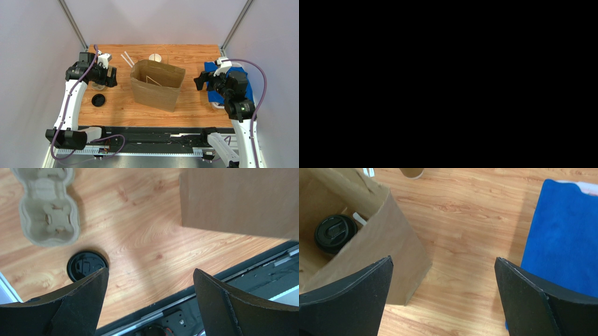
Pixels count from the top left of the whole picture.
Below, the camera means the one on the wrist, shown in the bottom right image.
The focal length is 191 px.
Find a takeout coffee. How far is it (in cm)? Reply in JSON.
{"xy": [335, 233], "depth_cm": 39.4}
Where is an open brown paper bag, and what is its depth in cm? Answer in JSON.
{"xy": [394, 241], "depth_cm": 24.0}
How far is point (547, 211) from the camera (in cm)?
35.4
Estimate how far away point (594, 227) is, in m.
0.319
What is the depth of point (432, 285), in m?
0.457
